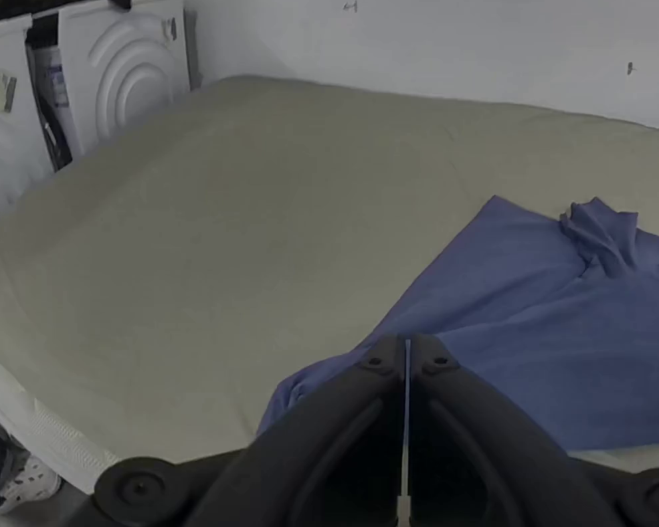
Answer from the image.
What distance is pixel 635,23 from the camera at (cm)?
About 75.5 cm from the camera.
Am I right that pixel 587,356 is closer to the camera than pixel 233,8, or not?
Yes
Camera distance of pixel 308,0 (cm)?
Depth: 106.1 cm.
